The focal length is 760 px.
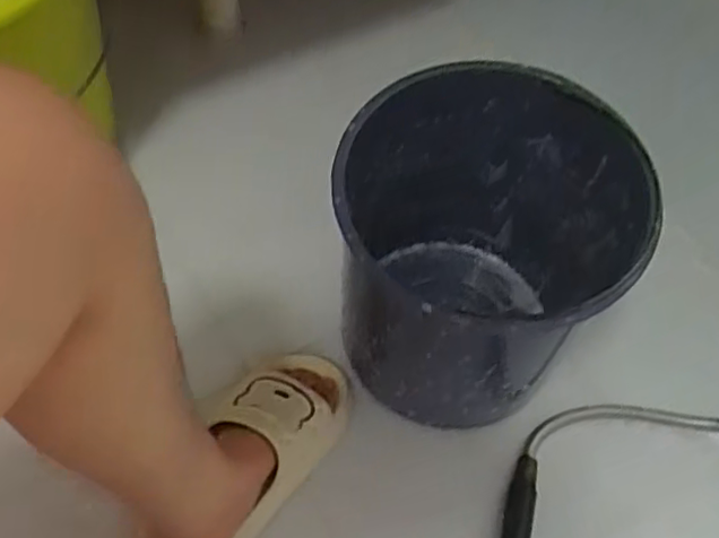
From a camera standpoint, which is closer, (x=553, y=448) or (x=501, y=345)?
(x=501, y=345)

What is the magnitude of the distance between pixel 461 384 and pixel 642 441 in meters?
0.24

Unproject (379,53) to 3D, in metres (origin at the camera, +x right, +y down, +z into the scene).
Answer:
(0.029, -0.311, 1.096)

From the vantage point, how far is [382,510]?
0.69 meters

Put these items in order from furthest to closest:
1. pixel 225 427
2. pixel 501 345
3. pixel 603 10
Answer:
pixel 603 10 → pixel 225 427 → pixel 501 345

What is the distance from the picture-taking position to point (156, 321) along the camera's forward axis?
1.289 ft

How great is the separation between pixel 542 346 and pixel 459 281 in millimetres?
246

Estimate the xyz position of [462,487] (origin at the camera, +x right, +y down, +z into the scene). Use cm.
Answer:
(9.6, 20.3, 70.5)

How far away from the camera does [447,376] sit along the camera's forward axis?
0.62m

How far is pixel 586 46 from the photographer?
1150 mm

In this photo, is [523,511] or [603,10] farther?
[603,10]

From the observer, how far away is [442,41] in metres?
1.08

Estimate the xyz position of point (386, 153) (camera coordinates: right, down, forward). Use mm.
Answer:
(25, -109, 716)

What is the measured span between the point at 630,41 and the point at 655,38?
0.05m

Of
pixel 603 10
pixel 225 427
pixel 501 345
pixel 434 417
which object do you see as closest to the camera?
pixel 501 345

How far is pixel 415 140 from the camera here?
2.345 feet

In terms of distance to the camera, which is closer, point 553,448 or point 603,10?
point 553,448

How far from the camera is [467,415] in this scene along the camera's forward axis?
70.1 centimetres

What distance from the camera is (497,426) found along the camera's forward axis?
28.81 inches

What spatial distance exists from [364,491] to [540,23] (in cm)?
75.8

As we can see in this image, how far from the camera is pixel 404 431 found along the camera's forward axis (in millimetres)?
722

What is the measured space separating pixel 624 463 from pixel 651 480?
0.03 metres

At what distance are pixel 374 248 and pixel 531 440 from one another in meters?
0.25
